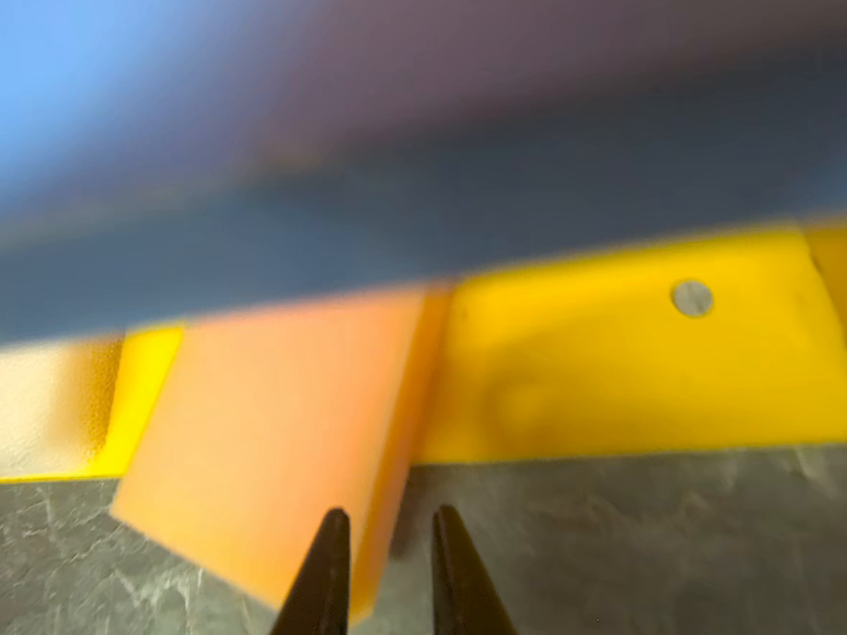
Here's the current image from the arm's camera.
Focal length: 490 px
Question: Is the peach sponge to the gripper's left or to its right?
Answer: left

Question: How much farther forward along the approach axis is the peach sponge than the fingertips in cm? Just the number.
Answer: 3.1

